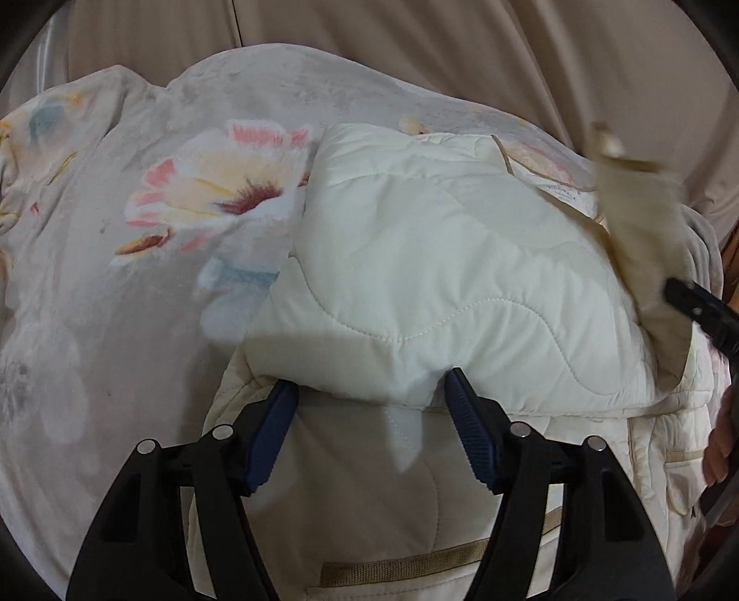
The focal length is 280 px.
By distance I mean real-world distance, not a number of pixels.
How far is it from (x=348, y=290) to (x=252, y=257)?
94 millimetres

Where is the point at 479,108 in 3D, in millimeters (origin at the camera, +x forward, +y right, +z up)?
(353, 180, 314)

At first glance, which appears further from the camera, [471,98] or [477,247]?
[471,98]

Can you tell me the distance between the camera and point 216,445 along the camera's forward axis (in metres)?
0.065

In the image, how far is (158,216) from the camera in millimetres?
181

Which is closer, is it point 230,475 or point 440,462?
point 230,475

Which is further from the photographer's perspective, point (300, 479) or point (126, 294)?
point (126, 294)

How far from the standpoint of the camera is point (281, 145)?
240 millimetres

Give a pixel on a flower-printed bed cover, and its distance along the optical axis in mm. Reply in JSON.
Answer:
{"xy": [152, 259], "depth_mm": 159}

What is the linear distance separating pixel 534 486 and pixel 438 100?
1.540 ft

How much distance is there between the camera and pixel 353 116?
292 mm

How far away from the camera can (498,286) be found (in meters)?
0.115

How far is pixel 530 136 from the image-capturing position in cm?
33.9

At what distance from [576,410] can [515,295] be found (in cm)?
8.0

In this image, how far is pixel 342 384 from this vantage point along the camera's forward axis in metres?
0.111

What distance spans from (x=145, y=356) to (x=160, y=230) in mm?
107

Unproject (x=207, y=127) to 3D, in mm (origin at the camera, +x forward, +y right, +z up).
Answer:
(233, -179, 195)

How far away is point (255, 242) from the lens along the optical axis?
7.15 inches
